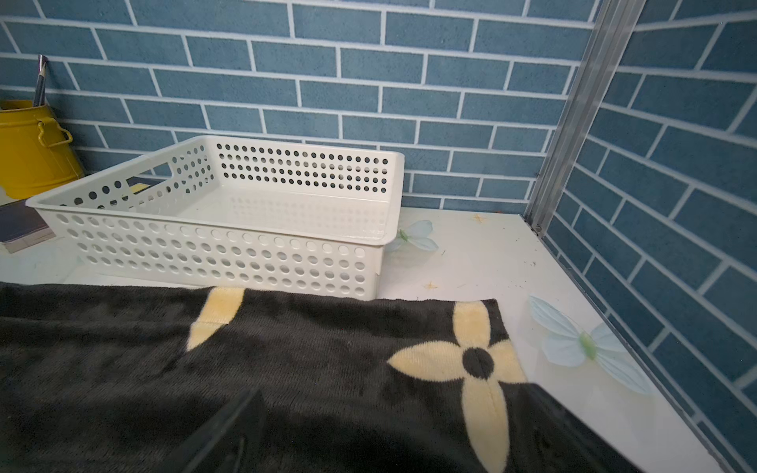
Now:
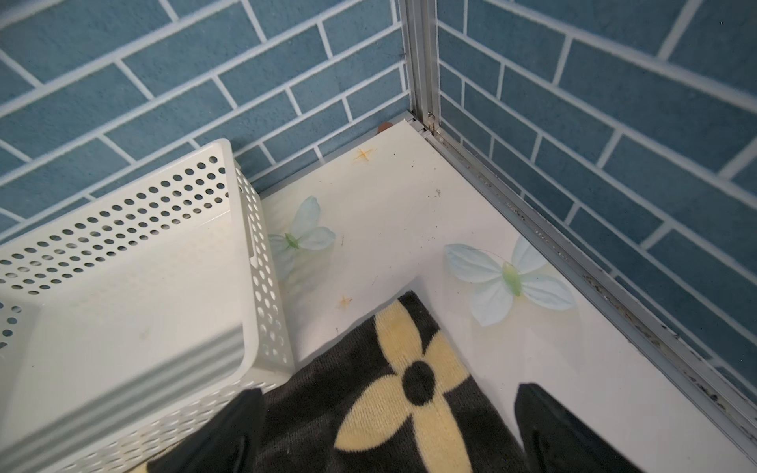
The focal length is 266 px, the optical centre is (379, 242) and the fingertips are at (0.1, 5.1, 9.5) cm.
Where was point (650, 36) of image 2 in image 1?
out of view
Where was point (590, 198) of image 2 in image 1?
[683, 323]
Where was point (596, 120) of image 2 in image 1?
[704, 251]
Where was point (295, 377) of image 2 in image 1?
[377, 301]
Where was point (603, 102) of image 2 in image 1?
[714, 237]
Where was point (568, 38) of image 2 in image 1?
[690, 187]
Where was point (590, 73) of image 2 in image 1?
[706, 214]
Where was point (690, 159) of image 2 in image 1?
out of view
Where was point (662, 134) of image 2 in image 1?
out of view
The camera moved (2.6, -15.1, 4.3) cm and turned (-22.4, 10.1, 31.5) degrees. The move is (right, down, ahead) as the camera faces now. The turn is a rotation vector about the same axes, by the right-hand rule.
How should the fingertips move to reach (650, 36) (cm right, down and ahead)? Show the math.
Match in image 1: out of view, so can't triangulate
Estimated depth ≈ 16.0 cm
Right of the camera ≈ 16.3 cm
Down from the camera ≈ -11.6 cm
From the fingertips = (right, down, depth) − fingertips = (16.3, -11.6, 16.0) − (0.1, 5.1, 9.5) = (16.2, -16.7, 6.5) cm
Would closing now pinch that exact spot? no
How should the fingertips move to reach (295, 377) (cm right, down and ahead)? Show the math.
Match in image 1: (377, 301)
Lens distortion: small
Without the rotation = (377, 301) rotated by (22.4, -10.1, -31.5) degrees = (335, 206)
Parallax in y = 206 − 377 = -171 px
Pixels from centre = 206 − 242 = -36 px
Depth = (focal length × move down − pixels from centre × move ahead) / parallax = (266 × (-15.1) − (-36) × 4.3) / (-171) = (-4016.6 − (-154.8)) / (-171) = -3861.8 / (-171) = 22.6 cm
Right of the camera ≈ -7.2 cm
Down from the camera ≈ 10.8 cm
From the fingertips = (right, down, depth) − fingertips = (-7.2, 10.8, 22.6) − (0.1, 5.1, 9.5) = (-7.3, 5.7, 13.1) cm
Would closing now pinch that exact spot? no
